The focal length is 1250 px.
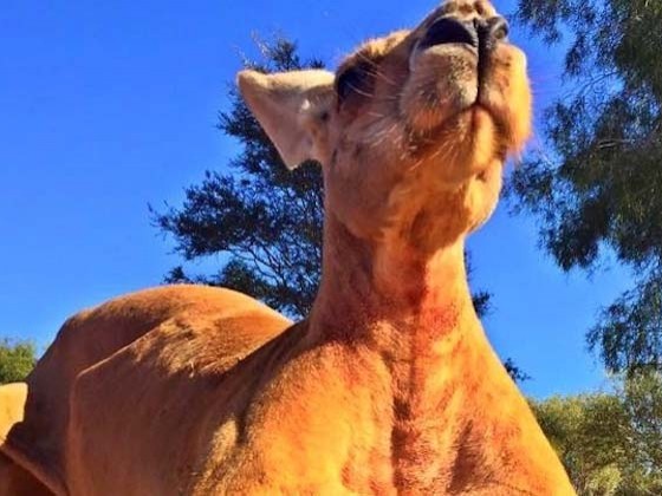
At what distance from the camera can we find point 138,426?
5287mm

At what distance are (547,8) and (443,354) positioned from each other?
2132 centimetres

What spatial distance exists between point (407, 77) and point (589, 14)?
806 inches

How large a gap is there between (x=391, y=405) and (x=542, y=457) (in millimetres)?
558

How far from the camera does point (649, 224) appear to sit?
70.1 feet

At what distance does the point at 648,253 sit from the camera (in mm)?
21792

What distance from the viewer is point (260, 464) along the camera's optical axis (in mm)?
3916

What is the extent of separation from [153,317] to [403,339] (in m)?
2.49

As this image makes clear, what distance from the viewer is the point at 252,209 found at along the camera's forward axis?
26.1 meters

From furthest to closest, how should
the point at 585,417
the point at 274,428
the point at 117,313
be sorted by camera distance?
the point at 585,417, the point at 117,313, the point at 274,428

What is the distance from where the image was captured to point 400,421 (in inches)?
162

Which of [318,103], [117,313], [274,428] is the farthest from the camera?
[117,313]

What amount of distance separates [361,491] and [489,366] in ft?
2.22

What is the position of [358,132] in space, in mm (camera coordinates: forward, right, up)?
(4210, 94, 390)

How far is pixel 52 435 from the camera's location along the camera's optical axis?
22.5ft

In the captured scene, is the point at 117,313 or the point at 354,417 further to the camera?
the point at 117,313

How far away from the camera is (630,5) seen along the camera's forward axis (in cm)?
2111

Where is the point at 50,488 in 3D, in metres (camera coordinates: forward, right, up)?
(6.71, -1.51, -1.29)

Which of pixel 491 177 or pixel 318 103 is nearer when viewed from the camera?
pixel 491 177

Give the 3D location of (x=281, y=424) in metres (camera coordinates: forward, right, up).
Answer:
(4.03, -0.16, -0.57)

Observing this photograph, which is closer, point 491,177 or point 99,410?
point 491,177

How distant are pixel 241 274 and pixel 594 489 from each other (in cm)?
2910

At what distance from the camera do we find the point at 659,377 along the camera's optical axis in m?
28.8
